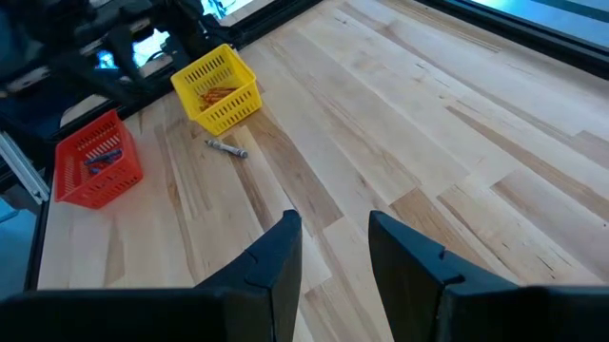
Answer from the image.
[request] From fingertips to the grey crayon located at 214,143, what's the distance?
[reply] I estimate 0.401 m.
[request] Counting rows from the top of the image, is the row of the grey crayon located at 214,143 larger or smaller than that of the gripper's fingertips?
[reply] The row number is smaller for the grey crayon located at 214,143.
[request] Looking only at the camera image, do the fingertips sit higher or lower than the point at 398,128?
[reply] In the camera image, the fingertips appear lower than the point at 398,128.
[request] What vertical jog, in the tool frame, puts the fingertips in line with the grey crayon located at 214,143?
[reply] You'd move 0.071 m down.
